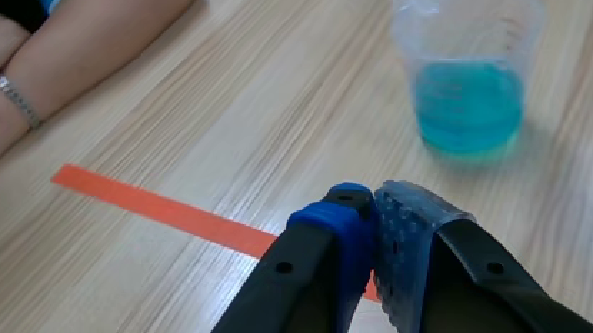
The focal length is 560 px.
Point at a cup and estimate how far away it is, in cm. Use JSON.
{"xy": [465, 37], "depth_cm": 40.6}
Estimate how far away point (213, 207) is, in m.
0.394
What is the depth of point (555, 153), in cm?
38.9
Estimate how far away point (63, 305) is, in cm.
35.4
